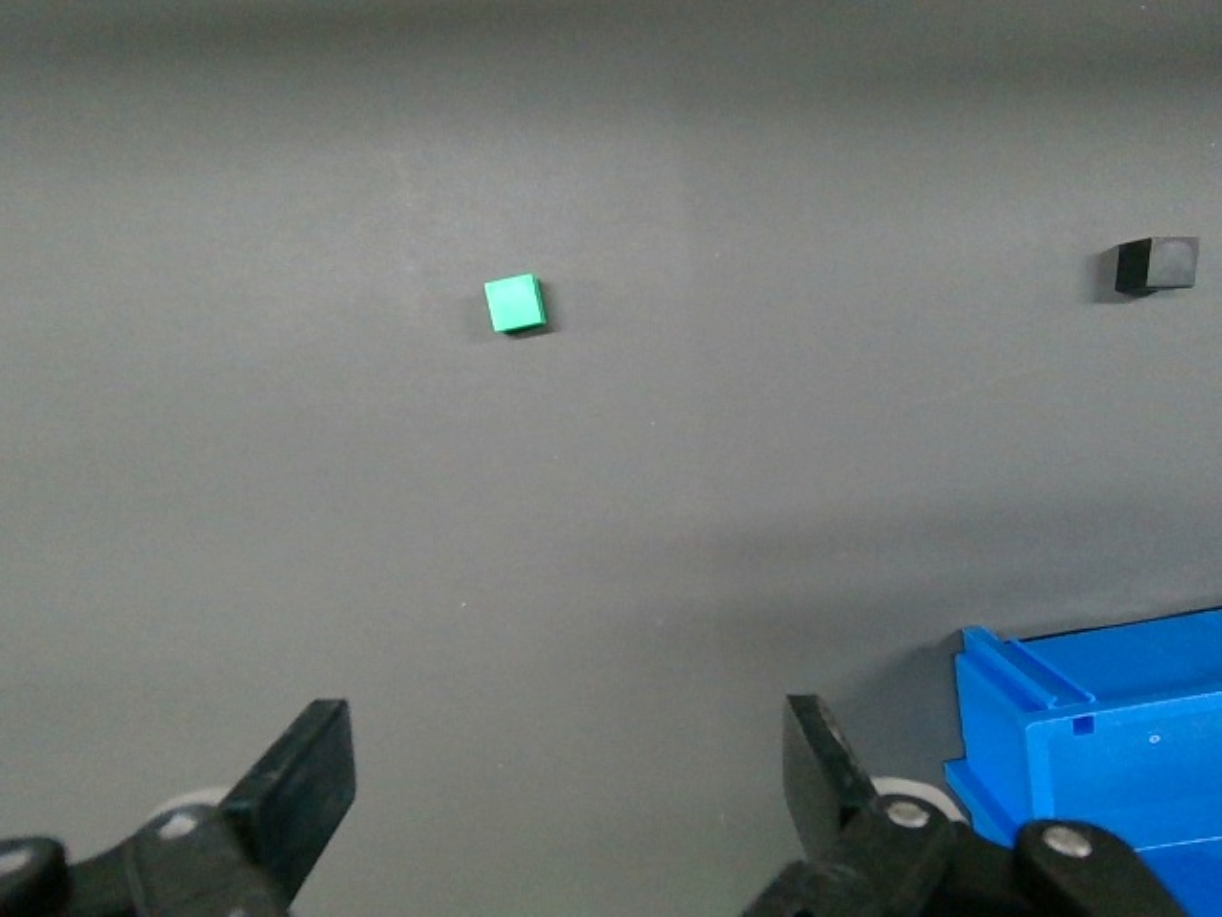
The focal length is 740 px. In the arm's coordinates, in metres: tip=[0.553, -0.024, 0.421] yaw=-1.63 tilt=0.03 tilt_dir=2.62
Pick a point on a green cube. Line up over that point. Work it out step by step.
Green cube: pixel (516, 297)
Where the gripper would land: (612, 482)
Error right in the picture ≈ -0.065 m
Error up in the picture ≈ 0.141 m
Picture right, in the arm's axes = (cos(yaw), sin(yaw)) = (cos(-1.63), sin(-1.63)) = (-0.059, -0.998)
Picture up, in the arm's axes = (-sin(yaw), cos(yaw)) = (0.998, -0.059)
Move = error right × picture right + error up × picture up = -0.065 × (-0.059, -0.998) + 0.141 × (0.998, -0.059) = (0.145, 0.057) m
Target = tip + move = (0.553, -0.024) + (0.145, 0.057) = (0.698, 0.033) m
Length of the move = √(0.145² + 0.057²) = 0.156 m
Already lined up (within 0.02 m)? 0.156 ≥ 0.02, so no
